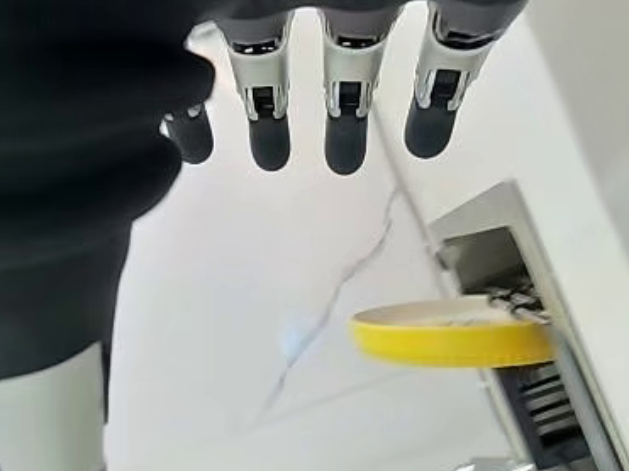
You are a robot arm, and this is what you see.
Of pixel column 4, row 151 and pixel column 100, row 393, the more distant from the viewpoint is pixel column 100, row 393.
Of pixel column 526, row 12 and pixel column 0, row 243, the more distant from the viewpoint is pixel column 526, row 12.
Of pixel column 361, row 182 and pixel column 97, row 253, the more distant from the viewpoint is pixel column 361, row 182.
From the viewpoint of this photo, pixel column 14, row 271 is 2.2 inches away.
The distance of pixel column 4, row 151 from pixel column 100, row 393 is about 1.6 inches.
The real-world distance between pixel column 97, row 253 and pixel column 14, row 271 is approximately 0.4 inches.
